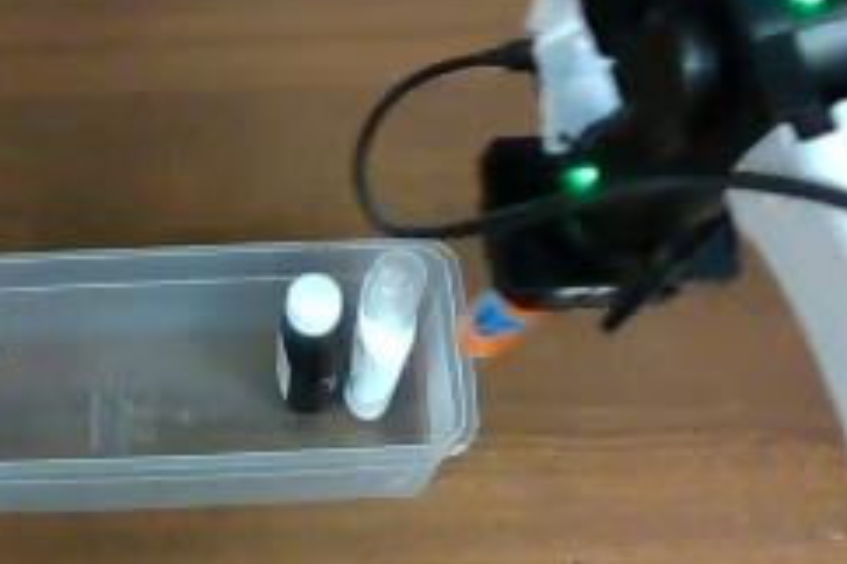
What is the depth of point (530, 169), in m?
0.652
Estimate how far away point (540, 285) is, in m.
0.641
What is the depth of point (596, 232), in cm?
62.4
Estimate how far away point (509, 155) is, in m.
0.652
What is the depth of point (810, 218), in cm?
47.5
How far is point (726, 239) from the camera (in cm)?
65.8
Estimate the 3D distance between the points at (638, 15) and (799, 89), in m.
0.112
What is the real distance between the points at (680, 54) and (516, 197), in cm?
16.6
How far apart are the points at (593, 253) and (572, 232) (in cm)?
1.2
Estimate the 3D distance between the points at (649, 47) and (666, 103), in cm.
1.9
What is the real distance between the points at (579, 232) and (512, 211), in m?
0.028
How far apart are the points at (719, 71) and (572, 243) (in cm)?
16.1
